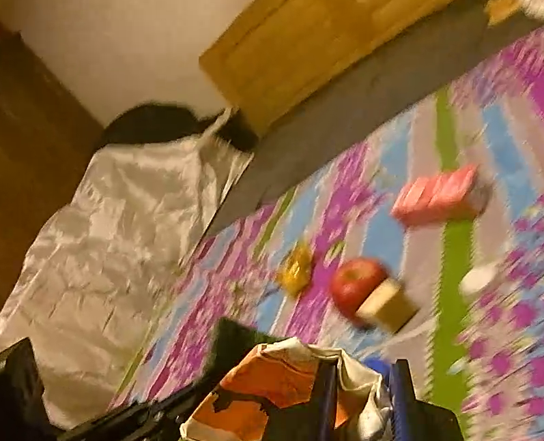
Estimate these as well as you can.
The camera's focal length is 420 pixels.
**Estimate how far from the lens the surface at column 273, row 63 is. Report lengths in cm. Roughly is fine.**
It's roughly 188 cm from the lens.

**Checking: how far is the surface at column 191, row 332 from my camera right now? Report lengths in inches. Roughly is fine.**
About 35 in from the camera.

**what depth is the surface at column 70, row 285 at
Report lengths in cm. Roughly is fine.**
Maybe 142 cm.

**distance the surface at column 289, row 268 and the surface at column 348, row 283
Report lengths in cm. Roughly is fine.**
Best guess: 21 cm.

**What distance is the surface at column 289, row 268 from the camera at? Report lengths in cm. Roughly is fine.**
About 65 cm.

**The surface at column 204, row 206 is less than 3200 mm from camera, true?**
yes

